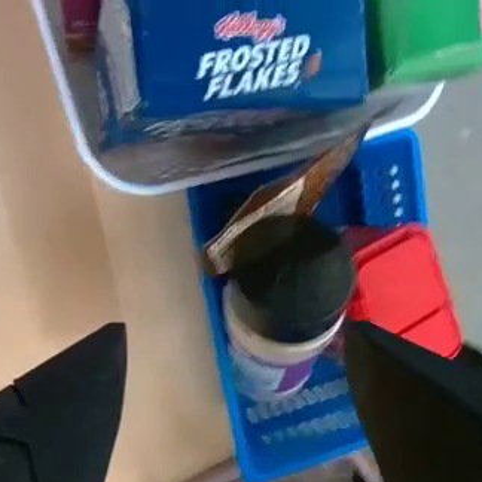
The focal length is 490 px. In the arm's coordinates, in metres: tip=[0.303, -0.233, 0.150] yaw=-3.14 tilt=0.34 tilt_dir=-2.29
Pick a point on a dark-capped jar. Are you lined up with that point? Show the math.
Dark-capped jar: pixel (281, 298)
Spot straight below the gripper: (155, 268)
Gap right in the image ≈ 0.027 m
Gap up in the image ≈ 0.002 m
Image right, in the arm's axes = (cos(yaw), sin(yaw)) = (cos(-3.14), sin(-3.14)) = (-1.000, -0.002)
Image up, in the arm's axes = (-sin(yaw), cos(yaw)) = (0.002, -1.000)
Move = gap right × image right + gap up × image up = 0.027 × (-1.000, -0.002) + 0.002 × (0.002, -1.000) = (-0.027, -0.002) m
New position = tip + move = (0.303, -0.233) + (-0.027, -0.002) = (0.276, -0.235) m
Distance to move = √((-0.027)² + (-0.002)²) = 0.027 m
Lined up (within 0.02 m)? 0.027 ≥ 0.02, so no
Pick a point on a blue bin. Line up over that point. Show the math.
Blue bin: pixel (381, 209)
Spot straight below the gripper: (155, 268)
Gap right in the image ≈ 0.115 m
Gap up in the image ≈ 0.032 m
Image right, in the arm's axes = (cos(yaw), sin(yaw)) = (cos(-3.14), sin(-3.14)) = (-1.000, -0.002)
Image up, in the arm's axes = (-sin(yaw), cos(yaw)) = (0.002, -1.000)
Move = gap right × image right + gap up × image up = 0.115 × (-1.000, -0.002) + 0.032 × (0.002, -1.000) = (-0.115, -0.032) m
New position = tip + move = (0.303, -0.233) + (-0.115, -0.032) = (0.188, -0.265) m
Distance to move = √((-0.115)² + (-0.032)²) = 0.119 m
Already lined up (within 0.02 m)? 0.119 ≥ 0.02, so no
